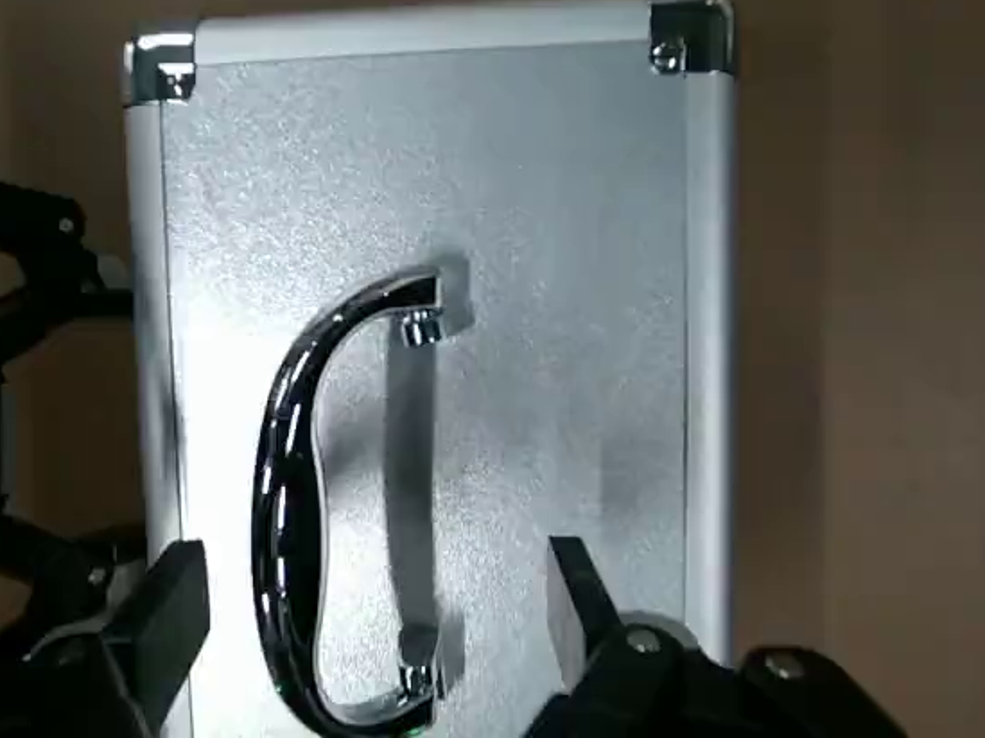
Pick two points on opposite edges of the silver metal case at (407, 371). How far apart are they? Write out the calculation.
Physical size ≈ 15.4 cm
Edges: (140, 385), (730, 356)
Size in the image = √((730 - 140)² + (385 - 356)²) = 591 px
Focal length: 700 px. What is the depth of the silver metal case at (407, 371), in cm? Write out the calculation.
Depth = focal length × physical size / size in the image = 700 × 15.4 / 591 = 18.2 cm
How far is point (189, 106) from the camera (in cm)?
17.9
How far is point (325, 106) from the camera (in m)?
0.177
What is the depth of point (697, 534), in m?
0.178
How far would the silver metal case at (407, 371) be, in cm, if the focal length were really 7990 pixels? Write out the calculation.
Depth = focal length × physical size / size in the image = 7990 × 15.4 / 591 = 208.2 cm
